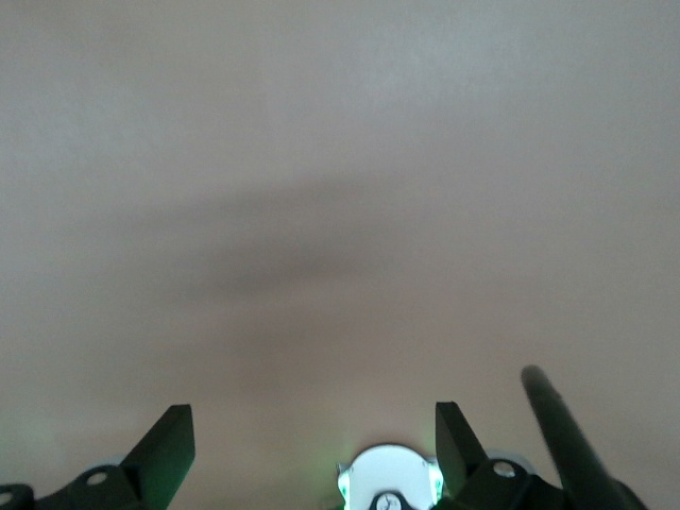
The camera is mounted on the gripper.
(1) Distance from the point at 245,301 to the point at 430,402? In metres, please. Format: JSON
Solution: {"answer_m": 0.348}
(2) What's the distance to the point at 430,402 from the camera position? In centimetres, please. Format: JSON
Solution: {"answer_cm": 68.5}
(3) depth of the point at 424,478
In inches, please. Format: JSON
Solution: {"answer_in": 27.6}
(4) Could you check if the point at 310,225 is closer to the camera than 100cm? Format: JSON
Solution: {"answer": true}
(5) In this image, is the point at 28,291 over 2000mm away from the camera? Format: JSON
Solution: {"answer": false}
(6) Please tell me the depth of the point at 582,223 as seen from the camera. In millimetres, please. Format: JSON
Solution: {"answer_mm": 579}
